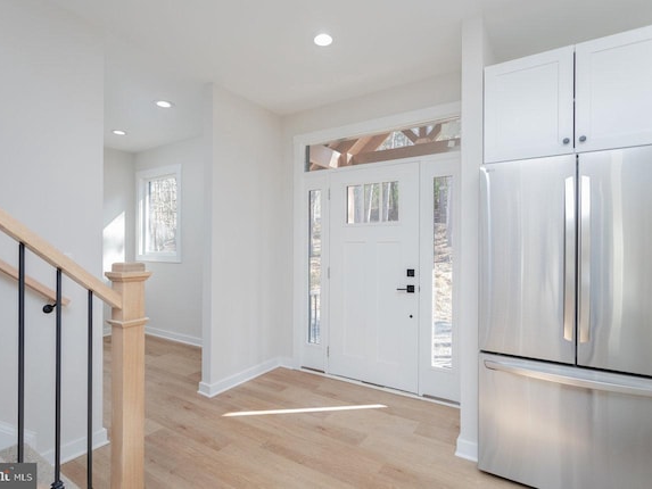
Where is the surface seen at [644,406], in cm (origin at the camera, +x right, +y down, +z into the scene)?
(152, 78, 174)

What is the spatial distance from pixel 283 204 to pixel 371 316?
153 cm

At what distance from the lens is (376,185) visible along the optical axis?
3378mm

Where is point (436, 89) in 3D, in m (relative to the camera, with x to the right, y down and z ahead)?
(0.93, -1.31, 3.04)

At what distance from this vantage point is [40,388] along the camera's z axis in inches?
80.3

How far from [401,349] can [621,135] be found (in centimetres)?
221

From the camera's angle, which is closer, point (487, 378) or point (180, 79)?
point (487, 378)

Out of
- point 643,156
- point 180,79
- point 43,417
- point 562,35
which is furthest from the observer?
point 180,79

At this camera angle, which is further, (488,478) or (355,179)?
(355,179)

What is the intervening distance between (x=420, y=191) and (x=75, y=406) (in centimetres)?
293

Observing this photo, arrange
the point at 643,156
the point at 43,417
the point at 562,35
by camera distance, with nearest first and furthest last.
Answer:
the point at 643,156
the point at 43,417
the point at 562,35

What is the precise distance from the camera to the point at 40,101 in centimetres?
204

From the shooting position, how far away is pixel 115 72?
2.98 m

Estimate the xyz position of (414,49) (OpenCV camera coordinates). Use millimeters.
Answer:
(649, -1429, 2638)

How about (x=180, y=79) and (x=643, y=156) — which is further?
(x=180, y=79)

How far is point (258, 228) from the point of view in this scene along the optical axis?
3.68 m

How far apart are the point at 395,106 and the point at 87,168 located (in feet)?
8.12

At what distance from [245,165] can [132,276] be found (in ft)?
7.55

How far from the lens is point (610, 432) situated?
1.80m

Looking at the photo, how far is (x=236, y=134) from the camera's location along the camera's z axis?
3.40 meters

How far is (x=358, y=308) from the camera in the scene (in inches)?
137

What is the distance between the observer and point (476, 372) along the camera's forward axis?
2226 mm

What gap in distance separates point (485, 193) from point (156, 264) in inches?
181
